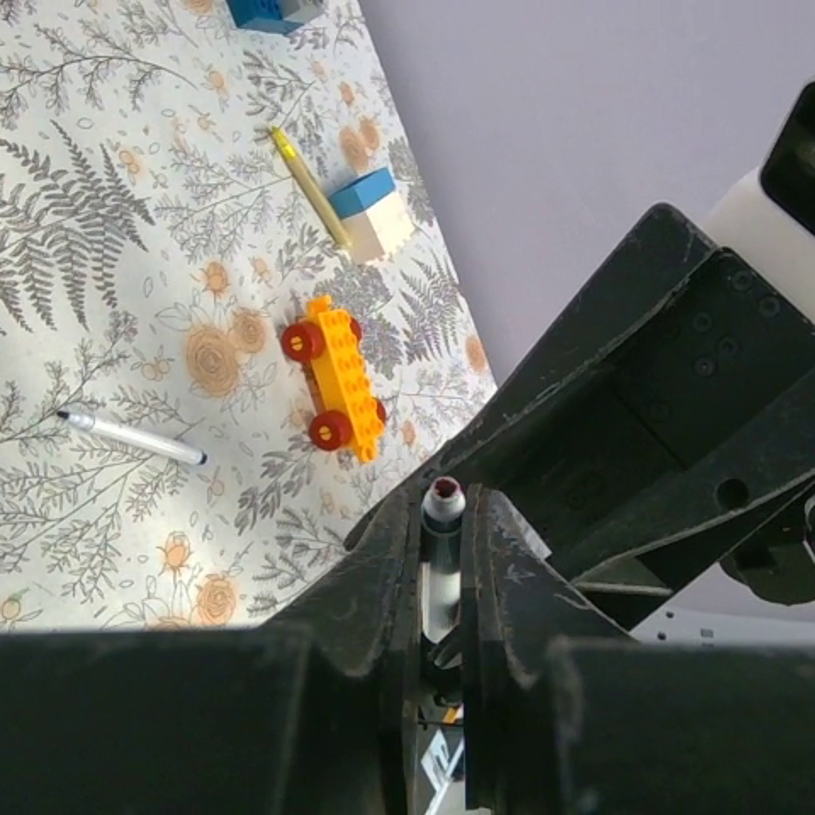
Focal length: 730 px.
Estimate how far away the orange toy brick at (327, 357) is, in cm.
51.3
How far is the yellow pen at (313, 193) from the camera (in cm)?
53.5
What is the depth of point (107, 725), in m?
0.031
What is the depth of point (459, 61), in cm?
70.8
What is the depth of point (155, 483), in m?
0.389
